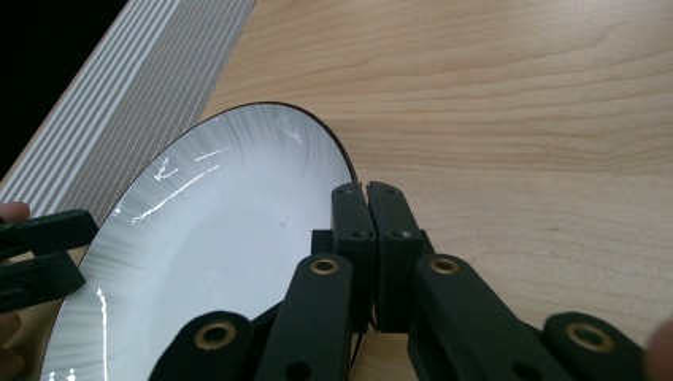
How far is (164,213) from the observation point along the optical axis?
20.3cm

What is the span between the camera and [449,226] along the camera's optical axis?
0.158 m

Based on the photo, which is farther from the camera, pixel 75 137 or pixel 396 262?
pixel 75 137

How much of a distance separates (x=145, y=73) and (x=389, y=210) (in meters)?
0.397

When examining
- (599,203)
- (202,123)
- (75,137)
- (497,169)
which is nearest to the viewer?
(599,203)

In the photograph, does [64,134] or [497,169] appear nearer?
[497,169]

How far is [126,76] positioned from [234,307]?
361 mm

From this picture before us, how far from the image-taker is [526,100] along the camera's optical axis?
171mm

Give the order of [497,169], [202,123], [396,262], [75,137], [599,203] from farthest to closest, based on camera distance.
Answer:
[75,137]
[202,123]
[497,169]
[599,203]
[396,262]

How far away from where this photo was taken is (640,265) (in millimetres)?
122

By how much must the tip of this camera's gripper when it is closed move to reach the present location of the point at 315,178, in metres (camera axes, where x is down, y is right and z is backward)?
(-0.012, -0.018, -0.045)

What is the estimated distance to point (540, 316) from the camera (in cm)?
12.8

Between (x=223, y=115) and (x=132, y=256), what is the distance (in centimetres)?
9.8

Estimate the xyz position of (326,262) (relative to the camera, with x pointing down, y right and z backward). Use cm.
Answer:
(1.5, -0.2, -7.2)

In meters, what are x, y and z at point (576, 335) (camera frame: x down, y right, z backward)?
(0.023, 0.038, -0.055)

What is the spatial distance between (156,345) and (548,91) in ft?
0.779

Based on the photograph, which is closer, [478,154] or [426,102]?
[478,154]

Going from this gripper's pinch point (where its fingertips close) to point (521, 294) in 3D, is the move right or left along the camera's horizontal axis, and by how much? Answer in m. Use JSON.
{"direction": "right", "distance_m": 0.064}

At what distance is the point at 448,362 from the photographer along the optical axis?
0.067 metres

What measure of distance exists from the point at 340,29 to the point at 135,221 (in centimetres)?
19.7

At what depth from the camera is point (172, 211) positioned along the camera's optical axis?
0.203 metres

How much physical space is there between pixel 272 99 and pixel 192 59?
14.5cm

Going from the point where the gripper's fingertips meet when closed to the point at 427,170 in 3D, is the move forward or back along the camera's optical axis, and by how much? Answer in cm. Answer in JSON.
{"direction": "forward", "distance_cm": 6.4}

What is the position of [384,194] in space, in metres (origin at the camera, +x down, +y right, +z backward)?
(0.001, 0.013, -0.095)

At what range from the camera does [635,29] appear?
16.3 cm

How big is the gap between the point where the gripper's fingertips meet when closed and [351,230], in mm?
33

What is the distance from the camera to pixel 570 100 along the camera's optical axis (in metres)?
0.161
